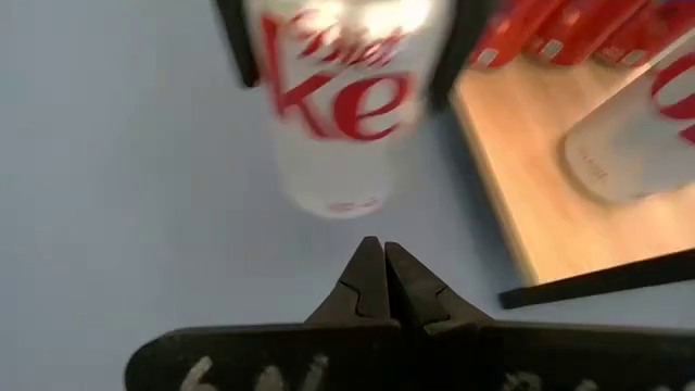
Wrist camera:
Distance (the surface at <100, 146>, the surface at <117, 141>): 11 mm
measured depth of the surface at <202, 29>: 292 mm
depth of the surface at <117, 141>: 237 mm
distance camera to the surface at <49, 49>: 260 mm
the surface at <61, 371>/the surface at <100, 146> closer to camera: the surface at <61, 371>
the surface at <49, 49> distance from the surface at <311, 307>: 272 mm
